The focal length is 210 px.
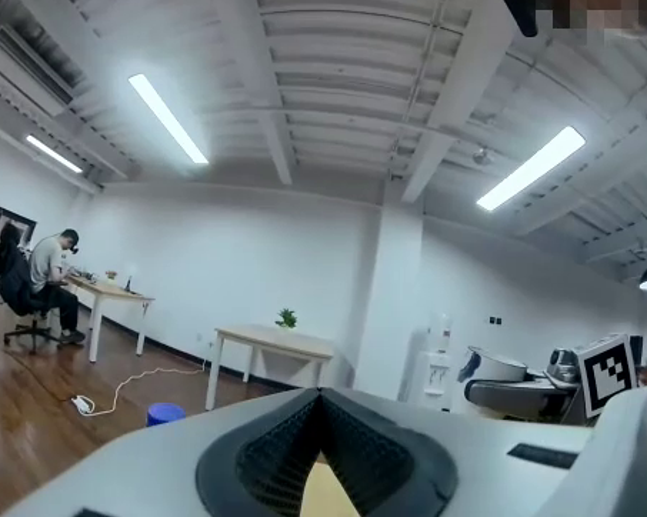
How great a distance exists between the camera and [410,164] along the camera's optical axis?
2.36 metres

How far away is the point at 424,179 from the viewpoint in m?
2.18

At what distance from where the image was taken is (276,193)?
294.2 centimetres

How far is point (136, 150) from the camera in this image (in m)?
2.79

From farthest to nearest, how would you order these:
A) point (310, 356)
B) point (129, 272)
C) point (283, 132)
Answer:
point (129, 272) > point (283, 132) > point (310, 356)

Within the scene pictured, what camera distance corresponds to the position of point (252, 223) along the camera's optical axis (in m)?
2.85

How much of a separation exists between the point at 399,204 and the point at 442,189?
2.369 feet

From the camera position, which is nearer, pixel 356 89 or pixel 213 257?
pixel 356 89

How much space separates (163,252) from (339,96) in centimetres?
307.2

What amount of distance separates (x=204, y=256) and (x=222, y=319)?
904 millimetres

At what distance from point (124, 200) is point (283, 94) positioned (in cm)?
350.1

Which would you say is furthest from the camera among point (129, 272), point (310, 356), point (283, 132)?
point (129, 272)

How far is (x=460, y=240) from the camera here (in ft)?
8.68

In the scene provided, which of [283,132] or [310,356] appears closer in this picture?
[310,356]

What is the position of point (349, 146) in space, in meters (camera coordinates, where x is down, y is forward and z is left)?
(-1.317, 2.392, -0.300)

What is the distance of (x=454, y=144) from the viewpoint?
1.97m

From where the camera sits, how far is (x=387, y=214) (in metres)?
2.61

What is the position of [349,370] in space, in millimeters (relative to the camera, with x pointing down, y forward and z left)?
(1330, 2355, -310)

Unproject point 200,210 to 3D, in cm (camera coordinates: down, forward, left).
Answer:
(-73.5, 293.8, 181.6)

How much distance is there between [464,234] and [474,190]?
61.6cm

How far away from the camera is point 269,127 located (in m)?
1.91

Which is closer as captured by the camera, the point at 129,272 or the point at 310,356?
the point at 310,356

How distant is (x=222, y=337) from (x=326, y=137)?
232.7 centimetres
